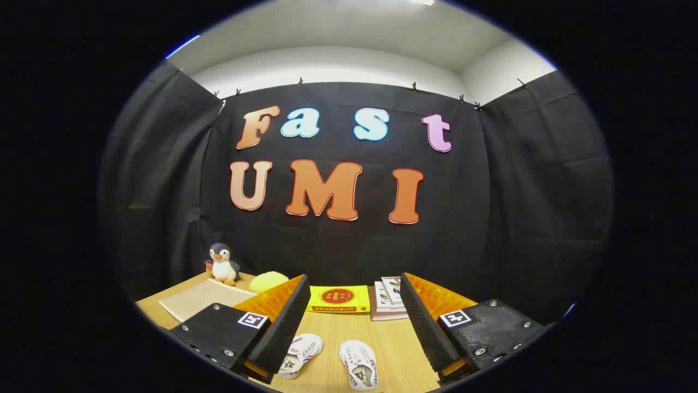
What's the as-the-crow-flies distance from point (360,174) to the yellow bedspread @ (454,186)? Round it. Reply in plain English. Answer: The camera can't see the yellow bedspread from here.
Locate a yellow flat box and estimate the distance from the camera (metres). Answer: (338,298), 0.57m
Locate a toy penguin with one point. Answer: (223,263)
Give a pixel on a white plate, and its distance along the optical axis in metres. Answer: I'd need a view that shows the white plate, and this one doesn't.
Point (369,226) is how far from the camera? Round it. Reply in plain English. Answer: Point (369,226) has a depth from the camera of 0.86m.
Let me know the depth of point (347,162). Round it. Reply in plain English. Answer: In camera coordinates, point (347,162) has a depth of 0.86m.
